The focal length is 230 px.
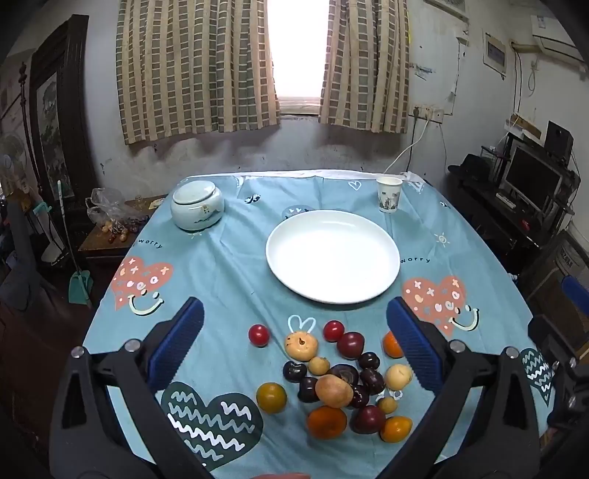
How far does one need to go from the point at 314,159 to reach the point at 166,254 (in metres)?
0.960

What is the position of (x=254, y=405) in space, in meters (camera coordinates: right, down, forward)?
(-0.051, 0.218, 0.224)

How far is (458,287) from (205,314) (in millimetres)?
478

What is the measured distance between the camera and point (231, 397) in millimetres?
229

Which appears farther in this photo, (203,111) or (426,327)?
(203,111)

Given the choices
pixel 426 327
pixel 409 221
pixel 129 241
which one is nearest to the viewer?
pixel 426 327

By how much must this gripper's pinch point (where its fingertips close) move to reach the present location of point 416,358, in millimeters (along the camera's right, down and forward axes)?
(51, 17, -57)

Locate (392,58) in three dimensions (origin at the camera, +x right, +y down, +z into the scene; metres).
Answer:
(0.442, -0.791, 0.723)

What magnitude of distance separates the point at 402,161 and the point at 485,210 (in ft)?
1.851

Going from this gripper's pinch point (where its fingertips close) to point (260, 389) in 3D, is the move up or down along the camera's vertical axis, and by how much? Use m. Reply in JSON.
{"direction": "down", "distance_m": 0.152}

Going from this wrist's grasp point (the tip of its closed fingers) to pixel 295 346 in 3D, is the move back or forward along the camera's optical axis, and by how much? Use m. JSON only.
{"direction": "forward", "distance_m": 0.144}

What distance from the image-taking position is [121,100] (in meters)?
0.783

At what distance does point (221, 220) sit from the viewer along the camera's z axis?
1.765 feet

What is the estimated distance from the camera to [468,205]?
101.1cm

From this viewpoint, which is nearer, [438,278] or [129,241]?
[438,278]

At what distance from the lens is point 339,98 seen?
0.903m

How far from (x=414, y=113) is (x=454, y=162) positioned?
45.5 cm

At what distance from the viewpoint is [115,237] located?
2.917 ft

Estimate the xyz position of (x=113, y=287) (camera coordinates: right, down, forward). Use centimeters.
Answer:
(-36.7, 11.0, 34.1)

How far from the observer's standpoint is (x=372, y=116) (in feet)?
2.917

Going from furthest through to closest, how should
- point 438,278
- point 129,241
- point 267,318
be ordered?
point 129,241 → point 438,278 → point 267,318

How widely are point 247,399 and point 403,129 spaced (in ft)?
3.966

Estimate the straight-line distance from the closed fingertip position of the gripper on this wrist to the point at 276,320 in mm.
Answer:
227

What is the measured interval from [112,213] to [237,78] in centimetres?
88.6

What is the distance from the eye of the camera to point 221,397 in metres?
0.227

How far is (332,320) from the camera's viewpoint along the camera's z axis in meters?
0.331

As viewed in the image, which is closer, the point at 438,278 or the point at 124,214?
the point at 438,278
